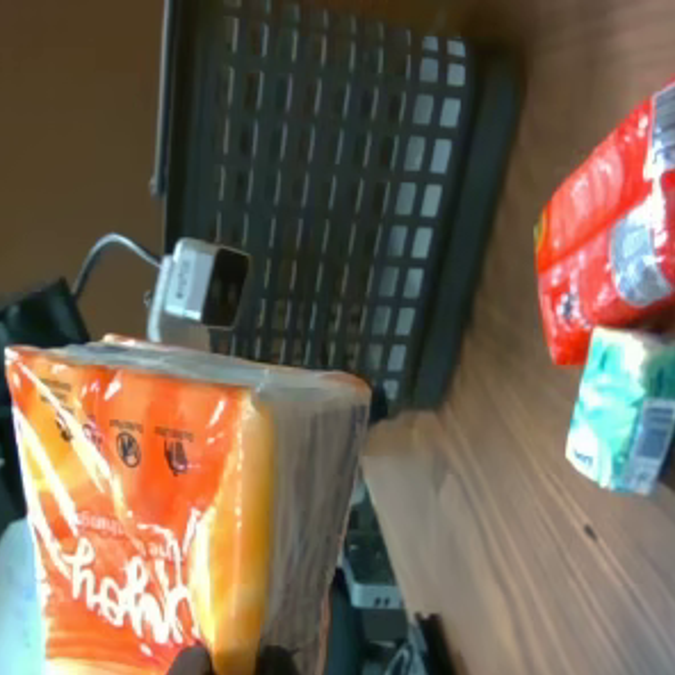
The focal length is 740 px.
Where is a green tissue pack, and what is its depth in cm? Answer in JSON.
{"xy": [639, 366], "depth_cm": 33.8}
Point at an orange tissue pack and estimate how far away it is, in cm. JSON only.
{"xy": [188, 445], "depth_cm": 9.3}
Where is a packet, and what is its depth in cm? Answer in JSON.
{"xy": [644, 224], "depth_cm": 32.9}
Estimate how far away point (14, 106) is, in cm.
87.3
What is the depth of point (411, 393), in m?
0.699
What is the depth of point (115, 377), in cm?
10.1
